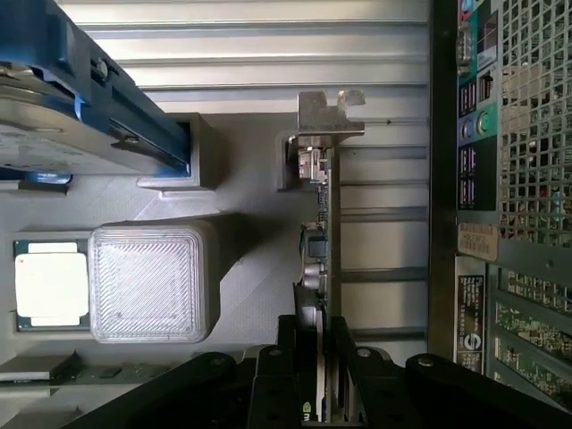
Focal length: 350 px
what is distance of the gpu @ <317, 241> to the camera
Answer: The depth is 5.9 in.
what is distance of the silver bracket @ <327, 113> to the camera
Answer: The depth is 5.0 in.
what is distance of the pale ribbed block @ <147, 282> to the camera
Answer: The depth is 3.1 in.
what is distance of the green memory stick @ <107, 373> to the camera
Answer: The depth is 8.3 in.
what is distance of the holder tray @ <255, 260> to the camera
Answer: The depth is 8.8 in.
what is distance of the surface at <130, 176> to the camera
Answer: The depth is 8.6 in.
